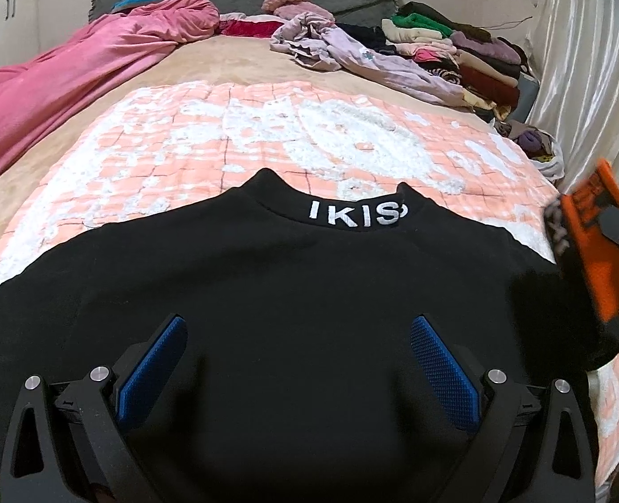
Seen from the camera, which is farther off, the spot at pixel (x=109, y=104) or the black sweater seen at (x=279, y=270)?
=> The spot at pixel (x=109, y=104), I'd say.
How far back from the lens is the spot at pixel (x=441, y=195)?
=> About 0.288 m from the camera.
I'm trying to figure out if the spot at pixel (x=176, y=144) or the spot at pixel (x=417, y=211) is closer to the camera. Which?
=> The spot at pixel (x=417, y=211) is nearer the lens.
